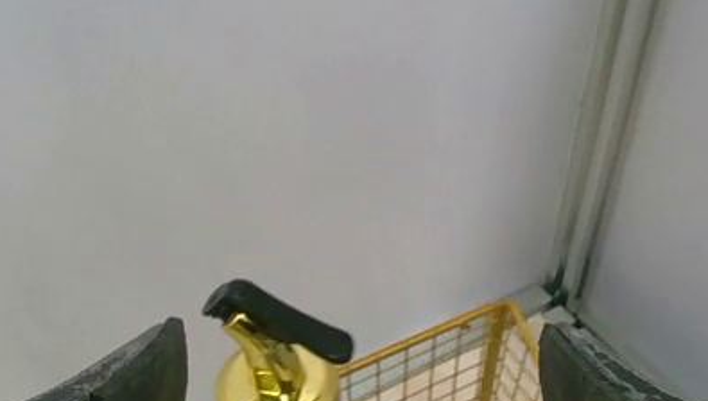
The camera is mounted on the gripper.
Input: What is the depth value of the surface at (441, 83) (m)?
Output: approximately 0.499 m
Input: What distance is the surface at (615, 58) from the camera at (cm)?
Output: approximately 54.5 cm
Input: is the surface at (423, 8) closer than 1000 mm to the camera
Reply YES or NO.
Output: YES
